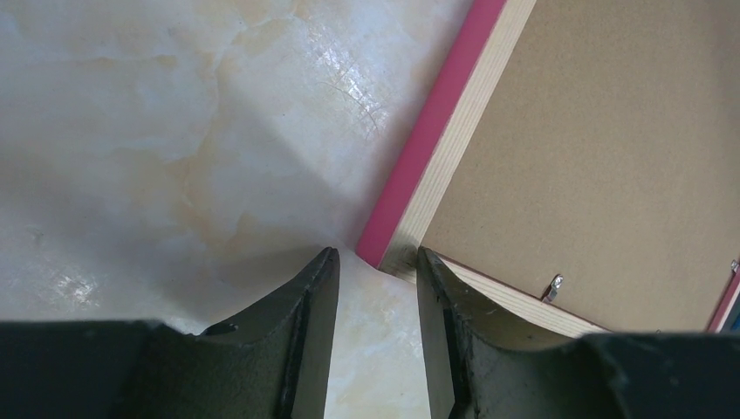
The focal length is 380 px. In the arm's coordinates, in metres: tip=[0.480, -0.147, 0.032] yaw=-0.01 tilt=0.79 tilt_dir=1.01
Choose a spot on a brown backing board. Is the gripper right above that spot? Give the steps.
Brown backing board: at (592, 195)
Spot straight below the gripper: (376, 258)
Gap right in the picture: about 0.146 m
Gap up in the picture: about 0.012 m
Picture right, in the arm's axes = (cos(yaw), sin(yaw)) = (cos(-0.01), sin(-0.01)) = (1.000, -0.010)
Picture up, in the arm's axes = (-sin(yaw), cos(yaw)) = (0.010, 1.000)
Move = gap right * picture right + gap up * picture up = 0.146 * (1.000, -0.010) + 0.012 * (0.010, 1.000) = (0.146, 0.011) m
Target = tip + move = (0.480, -0.147) + (0.146, 0.011) = (0.626, -0.136) m
Length of the move = sqrt(0.146^2 + 0.011^2) = 0.146 m
Lined up (within 0.02 m)? 0.146 >= 0.02, so no
